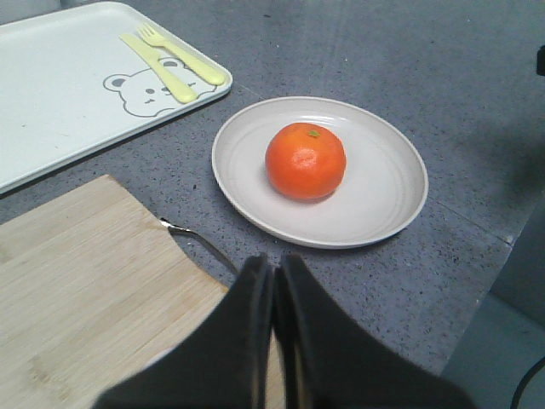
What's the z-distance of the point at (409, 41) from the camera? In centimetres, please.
Depth: 64 cm.

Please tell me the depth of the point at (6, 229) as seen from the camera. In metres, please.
0.31 m.

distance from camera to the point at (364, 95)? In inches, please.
Depth: 21 in.

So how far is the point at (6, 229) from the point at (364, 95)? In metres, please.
I get 0.40 m.

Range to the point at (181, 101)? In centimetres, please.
46 cm.

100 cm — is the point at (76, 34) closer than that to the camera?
Yes.

